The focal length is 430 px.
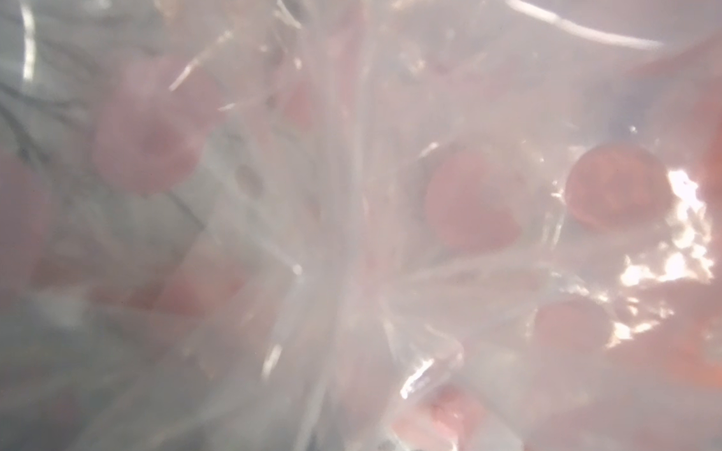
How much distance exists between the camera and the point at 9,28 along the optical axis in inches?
2.35

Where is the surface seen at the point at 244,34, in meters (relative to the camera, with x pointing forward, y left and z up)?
(0.086, 0.025, 0.038)

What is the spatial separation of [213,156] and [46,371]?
1.87 inches

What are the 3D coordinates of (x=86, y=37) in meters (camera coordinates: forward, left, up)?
(0.067, 0.049, 0.031)

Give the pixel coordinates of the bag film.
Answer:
[336, 247]

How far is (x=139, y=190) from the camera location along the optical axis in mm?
76

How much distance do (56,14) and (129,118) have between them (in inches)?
0.78

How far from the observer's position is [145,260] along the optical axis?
3.08 inches

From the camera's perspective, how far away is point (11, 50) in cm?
6.0

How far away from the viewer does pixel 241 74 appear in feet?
0.28

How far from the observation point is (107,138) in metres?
0.07

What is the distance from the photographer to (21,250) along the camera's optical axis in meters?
0.06

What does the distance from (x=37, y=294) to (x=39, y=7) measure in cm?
4.6

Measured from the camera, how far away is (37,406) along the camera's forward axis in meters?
0.07

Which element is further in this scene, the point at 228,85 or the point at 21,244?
the point at 228,85

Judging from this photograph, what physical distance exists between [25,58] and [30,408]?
5.6 cm
